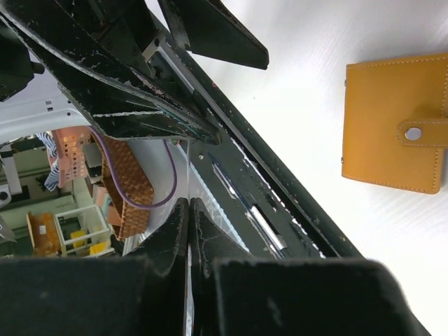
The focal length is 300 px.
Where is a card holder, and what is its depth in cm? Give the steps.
Pixel: (400, 129)
Opposite edges: (398, 187), (405, 58)
Span in pixels = sqrt((405 - 398)^2 + (187 - 58)^2) = 129 px
Physical span ≈ 10.1 cm
Distance = focal length * physical span / span in pixels = 300 * 10.1 / 129 = 23.5 cm
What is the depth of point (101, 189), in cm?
82.9
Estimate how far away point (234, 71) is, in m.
0.409
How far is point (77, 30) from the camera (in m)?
0.144
